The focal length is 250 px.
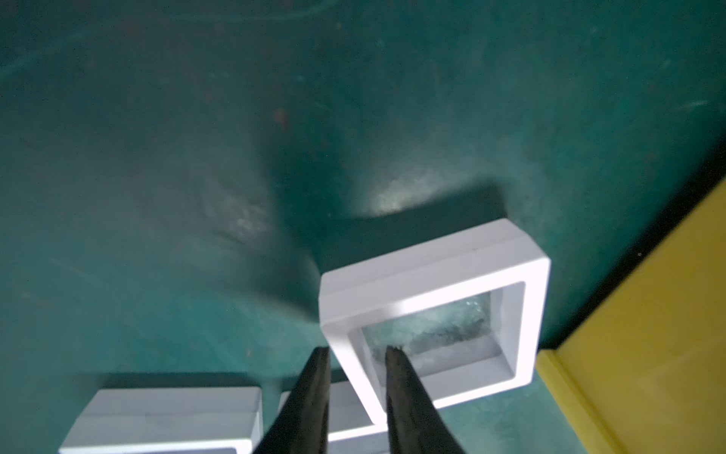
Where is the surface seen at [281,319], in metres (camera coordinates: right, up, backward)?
(-0.030, -0.035, -0.098)

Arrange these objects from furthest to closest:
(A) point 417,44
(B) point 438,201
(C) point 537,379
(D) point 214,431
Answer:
(C) point 537,379 > (D) point 214,431 > (B) point 438,201 > (A) point 417,44

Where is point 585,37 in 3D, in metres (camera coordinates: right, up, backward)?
(0.054, 0.041, -0.061)

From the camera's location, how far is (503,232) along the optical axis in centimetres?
7.7

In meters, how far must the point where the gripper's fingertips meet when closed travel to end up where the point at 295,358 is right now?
0.033

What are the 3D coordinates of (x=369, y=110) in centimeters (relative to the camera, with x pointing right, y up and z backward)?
(0.3, 2.6, -6.4)

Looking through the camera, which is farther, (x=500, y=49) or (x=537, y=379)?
(x=537, y=379)

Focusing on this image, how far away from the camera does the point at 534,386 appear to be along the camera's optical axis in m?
0.148

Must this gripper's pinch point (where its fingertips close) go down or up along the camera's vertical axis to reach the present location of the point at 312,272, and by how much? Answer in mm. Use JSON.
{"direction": "up", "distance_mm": 34}

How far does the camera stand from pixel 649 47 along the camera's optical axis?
6.3 cm

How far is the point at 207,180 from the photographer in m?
0.068

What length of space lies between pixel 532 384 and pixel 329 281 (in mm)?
146

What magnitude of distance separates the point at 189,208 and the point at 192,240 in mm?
10

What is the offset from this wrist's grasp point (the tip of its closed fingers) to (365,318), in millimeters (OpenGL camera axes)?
(1, 25, 24)

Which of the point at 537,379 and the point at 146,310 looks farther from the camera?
the point at 537,379

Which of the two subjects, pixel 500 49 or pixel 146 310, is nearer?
pixel 500 49

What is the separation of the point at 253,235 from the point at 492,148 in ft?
0.244

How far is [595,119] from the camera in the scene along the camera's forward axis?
7.1 centimetres

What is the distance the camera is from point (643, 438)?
8.7 centimetres

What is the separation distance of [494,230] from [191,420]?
0.137 m

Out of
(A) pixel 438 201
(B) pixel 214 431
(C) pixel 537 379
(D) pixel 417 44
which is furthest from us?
(C) pixel 537 379

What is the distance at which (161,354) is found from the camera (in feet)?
0.332

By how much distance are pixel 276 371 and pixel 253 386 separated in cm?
1.5

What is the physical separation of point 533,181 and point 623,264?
0.215ft

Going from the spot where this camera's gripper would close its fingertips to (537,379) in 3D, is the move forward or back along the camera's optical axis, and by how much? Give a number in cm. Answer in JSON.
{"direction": "forward", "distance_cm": 4.9}

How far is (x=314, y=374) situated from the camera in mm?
79

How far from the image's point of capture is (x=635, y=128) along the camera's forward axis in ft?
0.242
